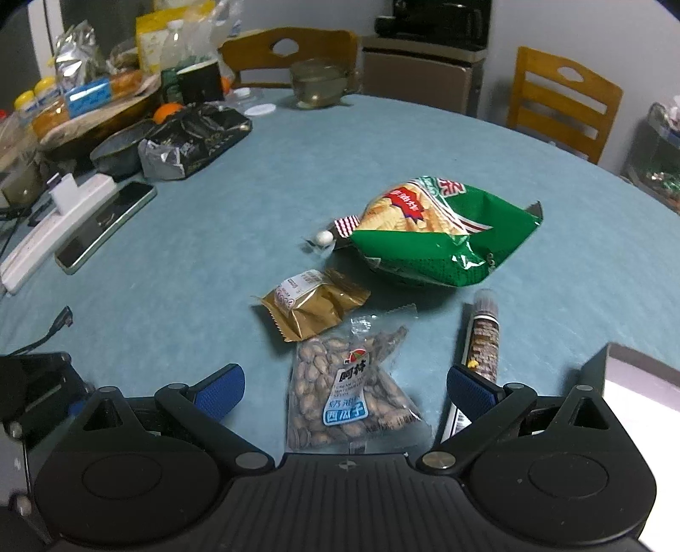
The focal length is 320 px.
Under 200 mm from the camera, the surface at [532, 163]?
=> No.
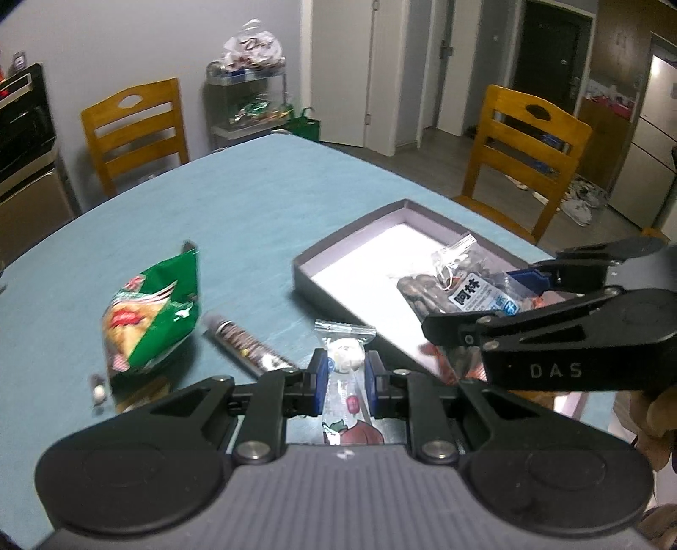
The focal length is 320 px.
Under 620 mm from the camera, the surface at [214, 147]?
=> No.
